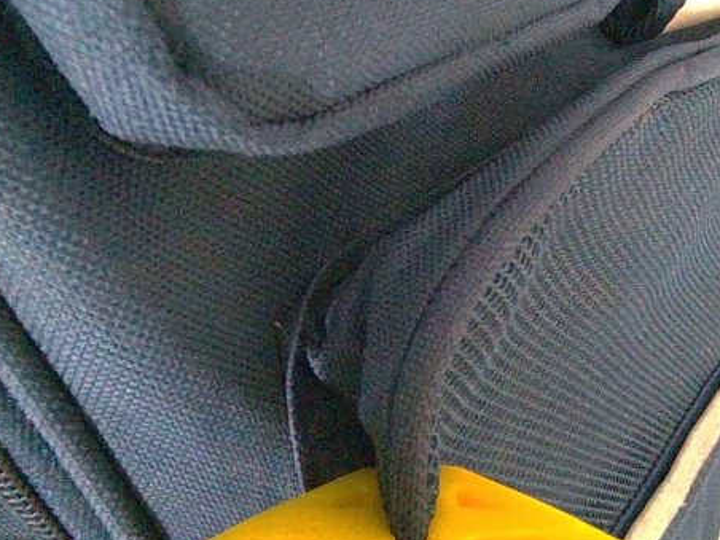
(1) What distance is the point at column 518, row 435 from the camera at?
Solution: It's about 11.0 cm away.
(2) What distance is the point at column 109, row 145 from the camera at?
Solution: It's about 7.8 cm away.
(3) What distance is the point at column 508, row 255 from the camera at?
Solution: It's about 8.6 cm away.
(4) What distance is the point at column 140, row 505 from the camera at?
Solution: It's about 9.9 cm away.
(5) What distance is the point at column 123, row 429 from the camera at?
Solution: It's about 9.1 cm away.
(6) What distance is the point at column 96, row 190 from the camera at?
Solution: It's about 7.7 cm away.
